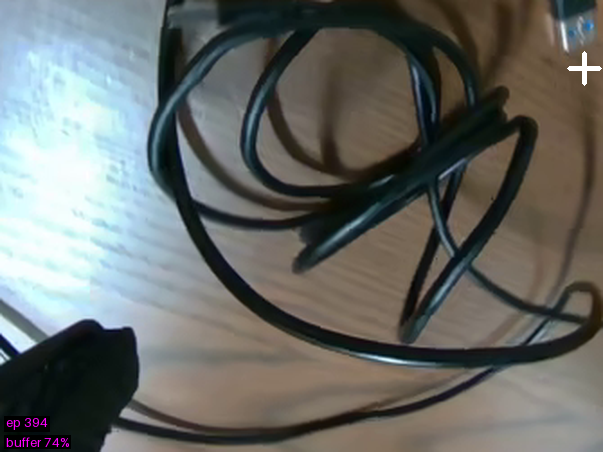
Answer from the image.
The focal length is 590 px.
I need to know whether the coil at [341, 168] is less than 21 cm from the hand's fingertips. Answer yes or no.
Yes

